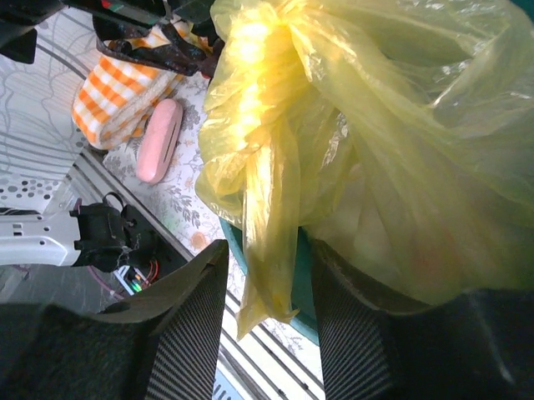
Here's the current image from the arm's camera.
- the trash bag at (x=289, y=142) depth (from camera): 11.6 centimetres
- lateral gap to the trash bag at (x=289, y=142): Right by 0.8 centimetres
